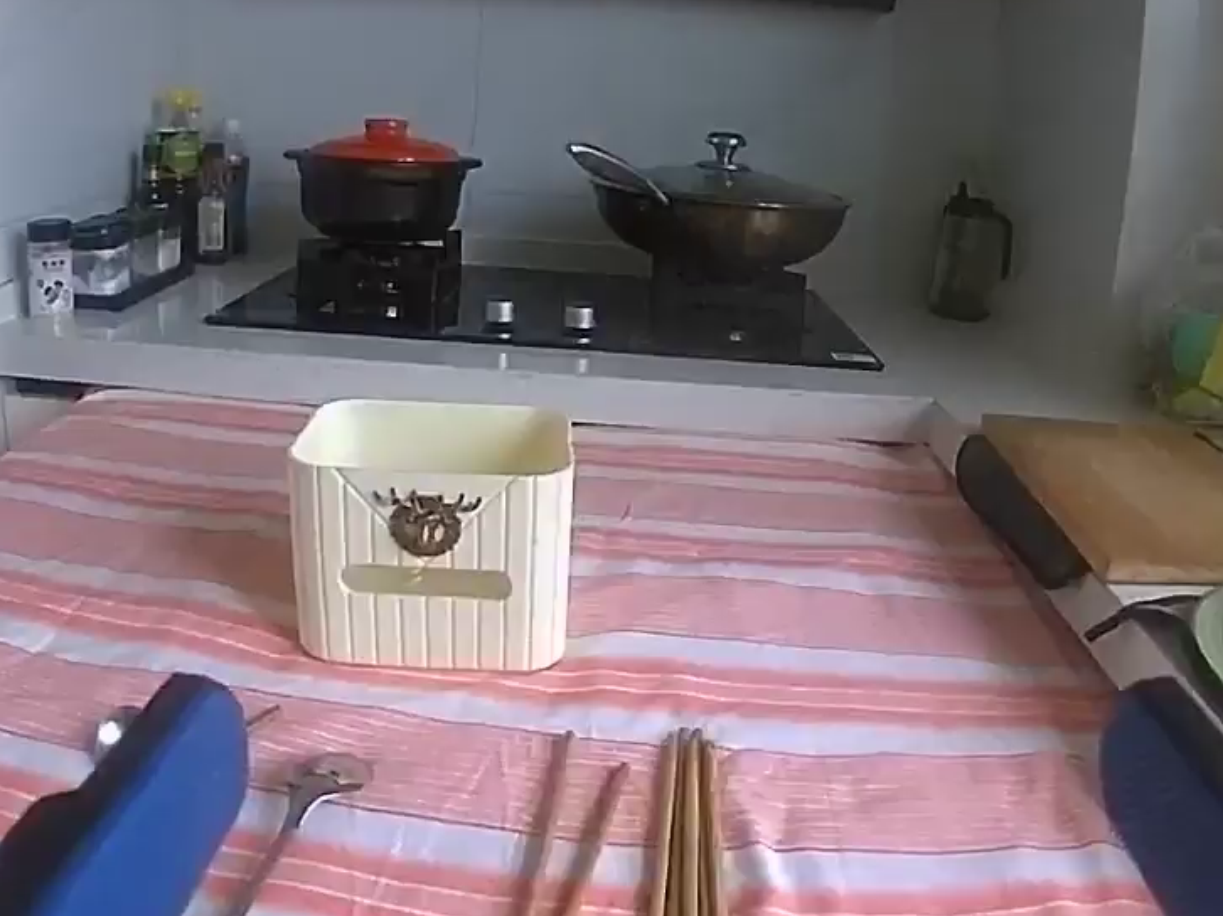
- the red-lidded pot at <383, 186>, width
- about 8.1 inches
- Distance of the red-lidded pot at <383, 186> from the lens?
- about 46.9 inches
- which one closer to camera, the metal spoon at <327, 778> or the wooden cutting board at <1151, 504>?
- the metal spoon
